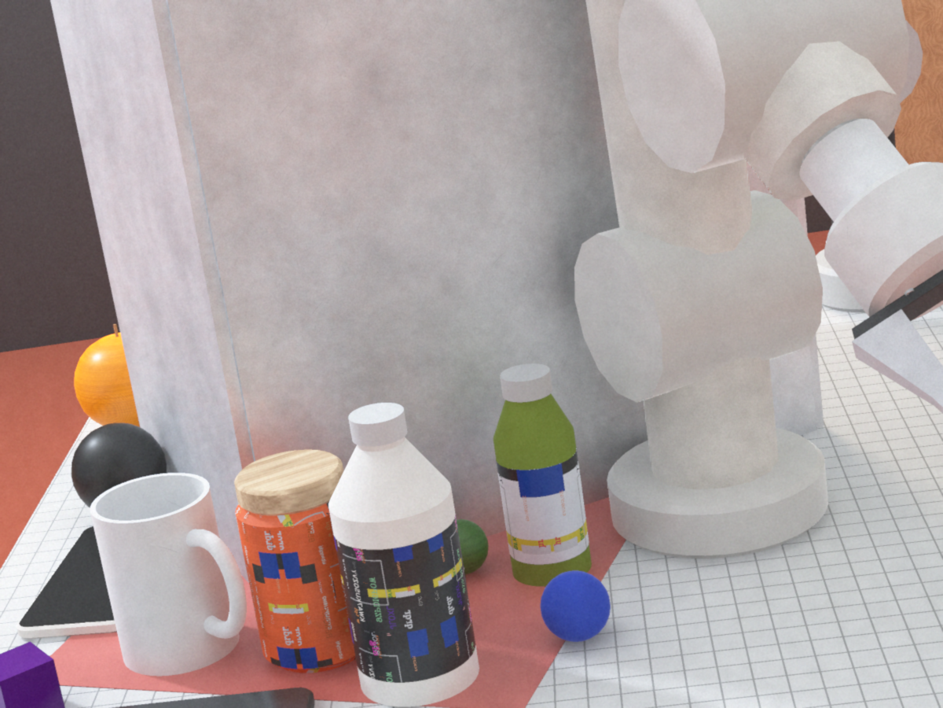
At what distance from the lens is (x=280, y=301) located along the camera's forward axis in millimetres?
1151

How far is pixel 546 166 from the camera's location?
47.35 inches

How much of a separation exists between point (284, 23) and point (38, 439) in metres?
2.954

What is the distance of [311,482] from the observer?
3.519 ft

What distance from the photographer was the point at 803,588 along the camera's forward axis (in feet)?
3.679

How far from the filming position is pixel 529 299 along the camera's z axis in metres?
1.221

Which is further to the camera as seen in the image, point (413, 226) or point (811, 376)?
point (811, 376)

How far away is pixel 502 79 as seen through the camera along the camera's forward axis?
1.176 meters

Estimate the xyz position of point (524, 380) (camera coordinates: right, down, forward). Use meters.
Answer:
(0.031, 0.016, 1.138)

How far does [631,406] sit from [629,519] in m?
0.102

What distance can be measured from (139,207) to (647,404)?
34.9cm

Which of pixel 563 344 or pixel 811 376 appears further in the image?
pixel 811 376

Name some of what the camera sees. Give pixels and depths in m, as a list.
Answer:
- jar (295, 559): 1.077 m
- mug (168, 574): 1.109 m

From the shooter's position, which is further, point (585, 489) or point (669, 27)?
point (585, 489)

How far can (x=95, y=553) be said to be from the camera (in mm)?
1293

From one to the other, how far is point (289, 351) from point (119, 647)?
0.208m

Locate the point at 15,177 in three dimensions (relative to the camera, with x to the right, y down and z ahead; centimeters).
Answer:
(-104.3, -40.3, 441.4)

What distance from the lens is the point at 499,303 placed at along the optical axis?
3.977 feet
